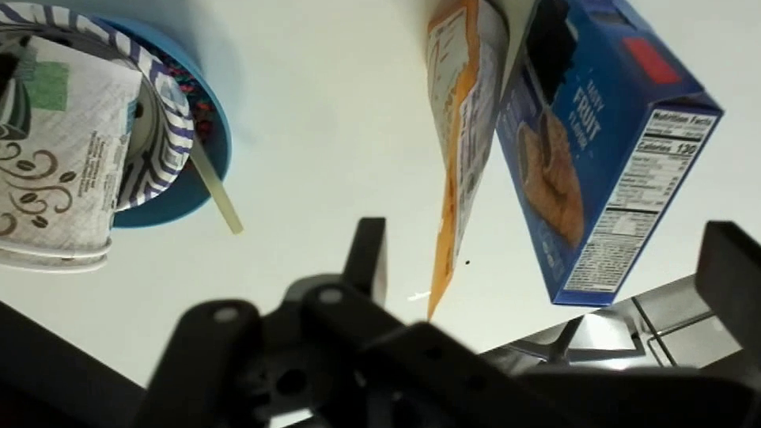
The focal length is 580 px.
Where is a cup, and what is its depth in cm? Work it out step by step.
Location: (33, 203)
Opposite edges: (16, 254), (83, 53)
Span in pixels = √((83 - 16)² + (254 - 53)²) = 212 px
True span ≈ 11.6 cm
Depth = focal length · true span / span in pixels = 580 · 11.6 / 212 = 31.7 cm
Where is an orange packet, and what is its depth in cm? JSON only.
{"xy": [469, 33], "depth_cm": 36.9}
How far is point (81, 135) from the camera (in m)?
0.329
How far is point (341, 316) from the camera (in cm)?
10.8
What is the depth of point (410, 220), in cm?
56.4
